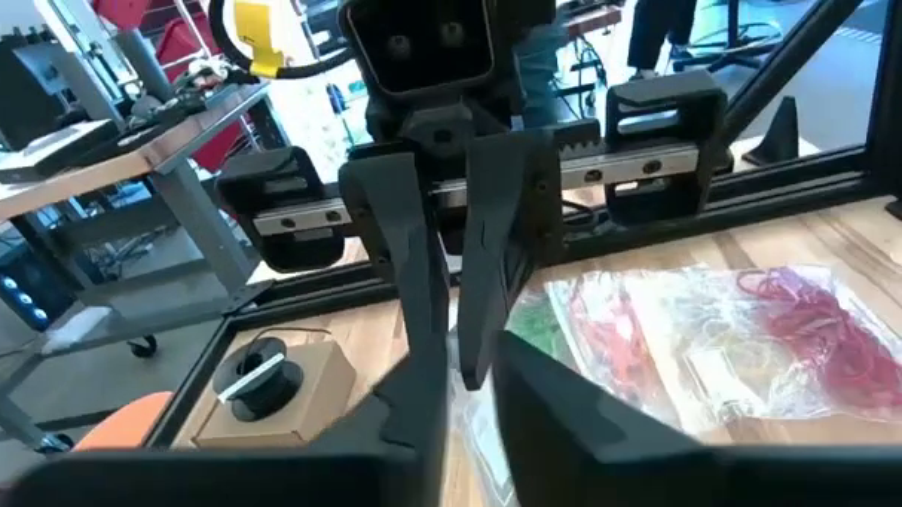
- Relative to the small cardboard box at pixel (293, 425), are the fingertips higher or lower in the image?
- The fingertips are higher in the image.
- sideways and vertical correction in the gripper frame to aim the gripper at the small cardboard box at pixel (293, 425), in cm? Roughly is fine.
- It's 12 cm left and 19 cm down in the gripper's frame.
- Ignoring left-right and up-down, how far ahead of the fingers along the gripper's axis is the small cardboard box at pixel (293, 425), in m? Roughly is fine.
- 0.22 m along the approach axis.
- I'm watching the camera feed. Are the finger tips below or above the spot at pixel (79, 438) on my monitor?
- In the photo, the finger tips are above the spot at pixel (79, 438).
